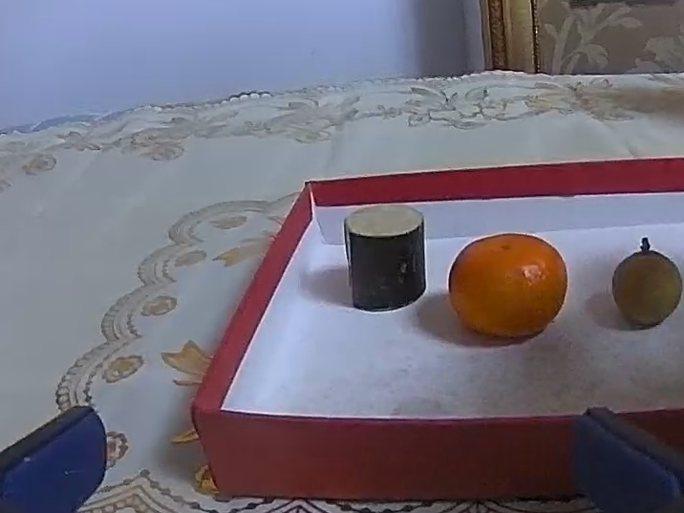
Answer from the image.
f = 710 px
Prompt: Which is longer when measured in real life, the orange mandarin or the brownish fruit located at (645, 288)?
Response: The orange mandarin

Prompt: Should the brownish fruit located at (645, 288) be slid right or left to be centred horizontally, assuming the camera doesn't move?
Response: Left

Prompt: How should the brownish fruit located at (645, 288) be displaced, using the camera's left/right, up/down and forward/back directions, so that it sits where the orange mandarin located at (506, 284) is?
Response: Left by 56 mm, then up by 3 mm, then back by 0 mm

